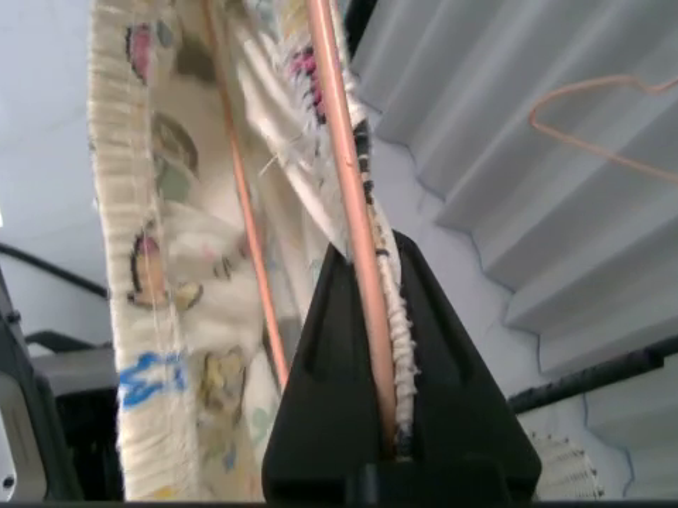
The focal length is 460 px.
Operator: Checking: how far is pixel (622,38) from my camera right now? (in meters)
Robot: approximately 1.015 meters
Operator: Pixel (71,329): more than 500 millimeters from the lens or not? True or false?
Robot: true
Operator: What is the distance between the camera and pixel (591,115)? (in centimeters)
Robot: approximately 113.5 centimeters
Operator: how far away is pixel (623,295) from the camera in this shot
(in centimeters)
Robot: approximately 117.6 centimeters
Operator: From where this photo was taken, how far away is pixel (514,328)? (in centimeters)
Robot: approximately 146.1 centimeters
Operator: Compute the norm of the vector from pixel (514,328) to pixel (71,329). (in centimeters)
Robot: approximately 125.8 centimeters
